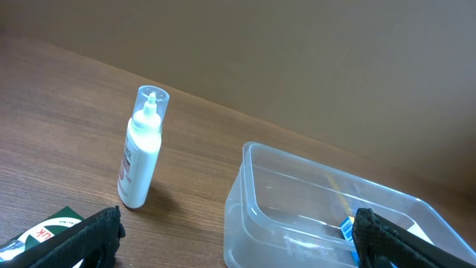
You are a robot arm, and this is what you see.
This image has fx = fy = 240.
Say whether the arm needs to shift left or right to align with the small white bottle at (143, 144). left
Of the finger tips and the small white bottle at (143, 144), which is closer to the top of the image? the small white bottle at (143, 144)
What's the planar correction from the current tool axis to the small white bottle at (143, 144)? left: 0.093 meters, down: 0.040 meters
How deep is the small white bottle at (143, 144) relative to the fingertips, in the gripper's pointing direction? 0.136 meters
